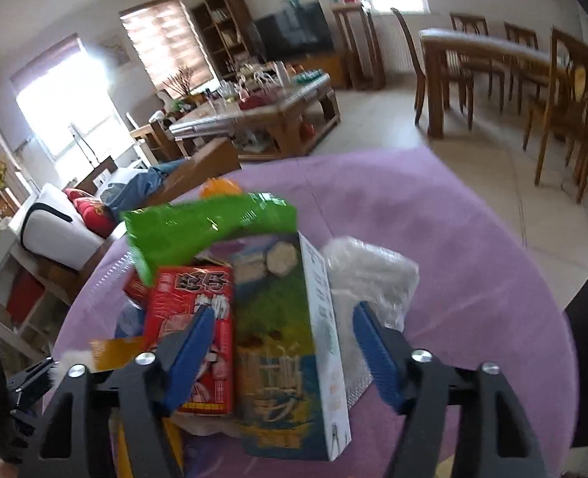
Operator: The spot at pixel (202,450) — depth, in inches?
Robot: Around 4.5 inches.
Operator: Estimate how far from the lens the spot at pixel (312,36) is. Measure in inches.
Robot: Around 97.4 inches.
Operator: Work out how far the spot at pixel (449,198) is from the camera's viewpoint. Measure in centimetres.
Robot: Around 19.9 centimetres.
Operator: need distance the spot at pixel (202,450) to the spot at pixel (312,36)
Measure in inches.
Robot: Around 141.8 inches.
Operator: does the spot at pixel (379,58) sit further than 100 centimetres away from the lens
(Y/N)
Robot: Y.
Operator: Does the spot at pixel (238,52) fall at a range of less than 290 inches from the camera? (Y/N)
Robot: Y.
